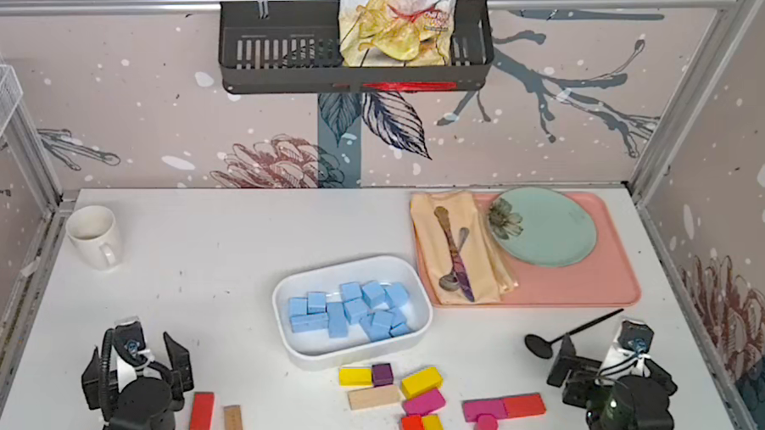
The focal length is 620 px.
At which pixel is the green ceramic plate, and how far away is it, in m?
(544, 227), 1.150 m
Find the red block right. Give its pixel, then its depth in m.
(521, 404), 0.922 m
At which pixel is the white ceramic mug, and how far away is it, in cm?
(90, 227), 107.5 cm
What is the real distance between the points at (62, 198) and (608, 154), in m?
1.095
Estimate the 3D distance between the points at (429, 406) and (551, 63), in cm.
62.3
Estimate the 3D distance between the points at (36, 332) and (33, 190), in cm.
32.0
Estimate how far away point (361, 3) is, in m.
0.885
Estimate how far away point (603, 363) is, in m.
0.777
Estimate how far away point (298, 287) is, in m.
1.024
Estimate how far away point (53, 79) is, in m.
1.075
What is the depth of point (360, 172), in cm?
124.5
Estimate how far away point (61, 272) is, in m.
1.115
